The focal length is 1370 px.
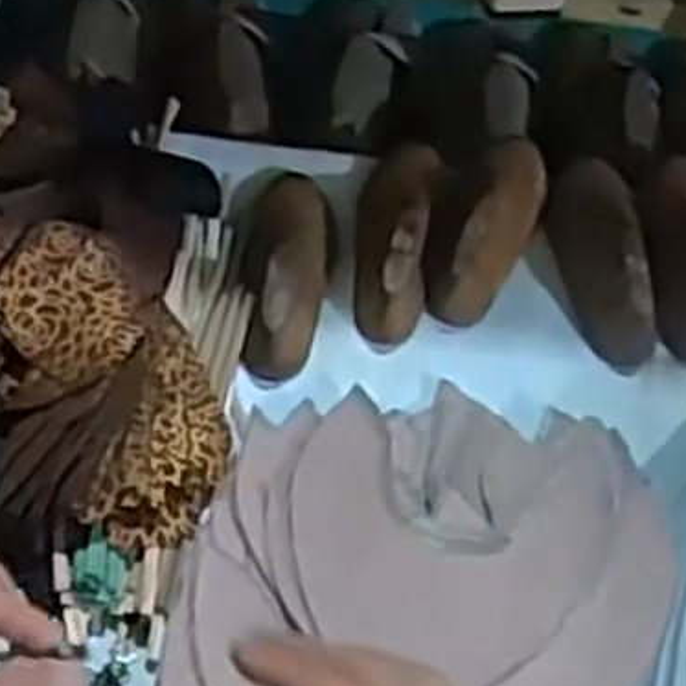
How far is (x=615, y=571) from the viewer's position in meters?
0.70

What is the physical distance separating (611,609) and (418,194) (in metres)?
0.26

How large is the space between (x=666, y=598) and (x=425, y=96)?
0.43 m

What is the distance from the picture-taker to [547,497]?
72.9cm

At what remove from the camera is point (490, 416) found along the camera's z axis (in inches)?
30.91

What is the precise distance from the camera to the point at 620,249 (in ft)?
2.62

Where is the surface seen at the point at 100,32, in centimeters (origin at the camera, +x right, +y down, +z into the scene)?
(-17.0, -21.8, 94.4)

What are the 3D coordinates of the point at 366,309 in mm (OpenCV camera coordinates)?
(14, -19, 803)

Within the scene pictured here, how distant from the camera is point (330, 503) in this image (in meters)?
0.71

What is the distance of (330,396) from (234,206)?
0.13 metres

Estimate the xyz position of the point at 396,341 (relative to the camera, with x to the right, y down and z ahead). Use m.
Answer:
(0.031, -0.001, 0.809)

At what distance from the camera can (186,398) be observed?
0.72m

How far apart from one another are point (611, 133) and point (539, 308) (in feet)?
0.57

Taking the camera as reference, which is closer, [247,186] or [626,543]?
[626,543]

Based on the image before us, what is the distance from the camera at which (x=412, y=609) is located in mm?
684

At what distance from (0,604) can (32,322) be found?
277 millimetres

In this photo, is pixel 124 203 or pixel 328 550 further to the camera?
pixel 124 203

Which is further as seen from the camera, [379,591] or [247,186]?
[247,186]

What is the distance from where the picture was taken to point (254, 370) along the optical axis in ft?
2.58

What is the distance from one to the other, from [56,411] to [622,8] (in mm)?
414

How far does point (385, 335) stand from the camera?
0.80 metres
